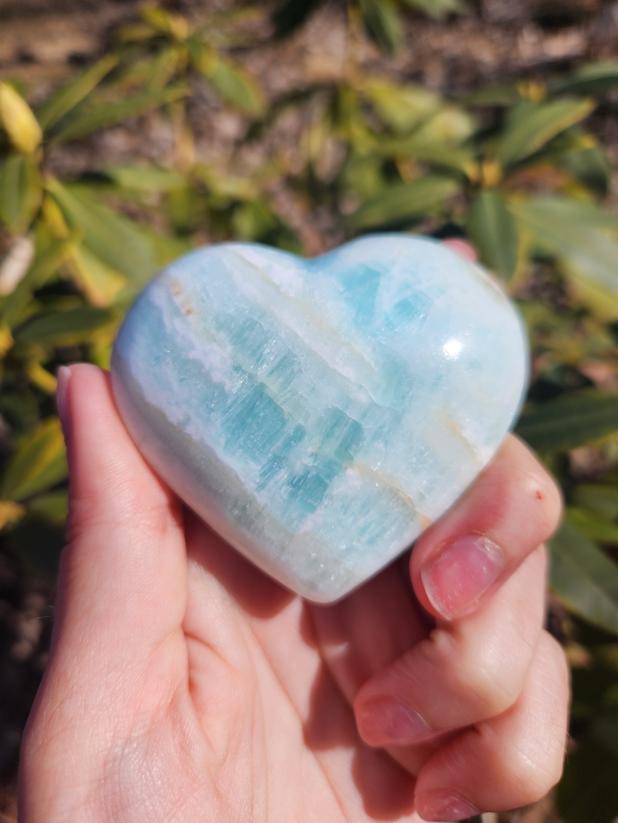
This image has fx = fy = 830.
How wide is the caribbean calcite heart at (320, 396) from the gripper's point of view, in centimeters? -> roughly 7.0 centimeters
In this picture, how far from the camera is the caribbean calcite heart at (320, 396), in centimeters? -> roughly 14.2 centimeters
